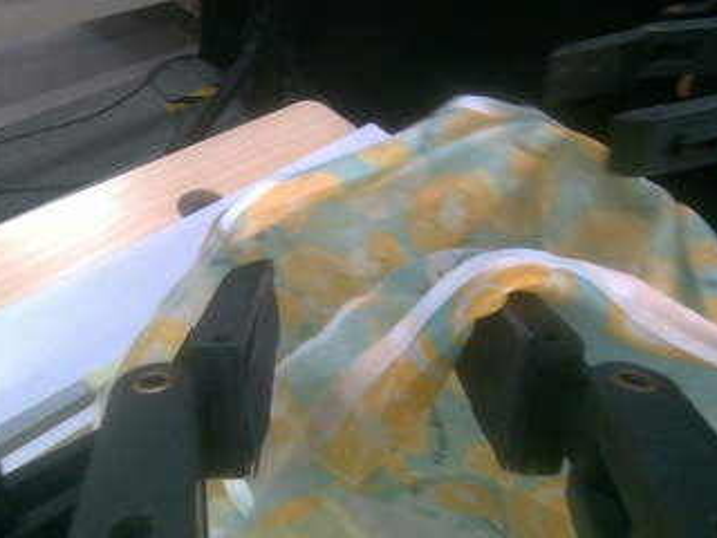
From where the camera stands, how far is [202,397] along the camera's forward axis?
71 mm

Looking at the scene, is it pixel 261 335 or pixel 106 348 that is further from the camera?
pixel 106 348

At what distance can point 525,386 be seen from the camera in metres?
0.08

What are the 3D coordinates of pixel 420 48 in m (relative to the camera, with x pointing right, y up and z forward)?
(0.134, 0.490, 1.088)

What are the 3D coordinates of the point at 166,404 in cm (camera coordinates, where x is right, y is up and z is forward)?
(-2.5, -1.8, 6.1)

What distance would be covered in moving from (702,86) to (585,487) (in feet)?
0.76

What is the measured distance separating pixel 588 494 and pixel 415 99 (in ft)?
3.83

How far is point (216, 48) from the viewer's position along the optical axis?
5.007ft

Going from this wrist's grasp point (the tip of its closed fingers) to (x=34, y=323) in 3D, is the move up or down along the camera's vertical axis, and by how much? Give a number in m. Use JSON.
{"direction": "down", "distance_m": 0.035}

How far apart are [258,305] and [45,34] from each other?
211.2cm

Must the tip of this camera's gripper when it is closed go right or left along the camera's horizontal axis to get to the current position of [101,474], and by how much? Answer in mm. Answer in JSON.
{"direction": "left", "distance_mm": 28}

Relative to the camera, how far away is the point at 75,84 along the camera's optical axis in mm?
1543

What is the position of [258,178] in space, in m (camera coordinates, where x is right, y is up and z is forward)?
(-0.113, 0.102, 0.538)

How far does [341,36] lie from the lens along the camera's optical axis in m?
1.27

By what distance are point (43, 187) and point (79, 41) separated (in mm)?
766

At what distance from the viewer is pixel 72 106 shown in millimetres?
1477

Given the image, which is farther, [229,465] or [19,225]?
[19,225]

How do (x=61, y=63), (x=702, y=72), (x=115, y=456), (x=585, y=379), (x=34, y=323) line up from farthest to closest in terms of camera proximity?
(x=61, y=63) → (x=34, y=323) → (x=702, y=72) → (x=585, y=379) → (x=115, y=456)

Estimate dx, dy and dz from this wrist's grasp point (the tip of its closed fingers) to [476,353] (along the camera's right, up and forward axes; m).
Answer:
(0.021, -0.009, -0.020)

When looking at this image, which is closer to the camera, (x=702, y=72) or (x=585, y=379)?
(x=585, y=379)

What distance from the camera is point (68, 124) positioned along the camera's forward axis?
4.663 feet

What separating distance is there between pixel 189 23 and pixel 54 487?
225.9cm

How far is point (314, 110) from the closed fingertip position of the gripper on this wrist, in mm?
580

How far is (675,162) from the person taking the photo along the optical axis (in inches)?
7.46

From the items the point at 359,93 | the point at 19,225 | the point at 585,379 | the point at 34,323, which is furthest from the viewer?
the point at 359,93

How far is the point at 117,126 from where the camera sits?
58.11 inches

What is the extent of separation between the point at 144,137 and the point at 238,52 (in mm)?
400
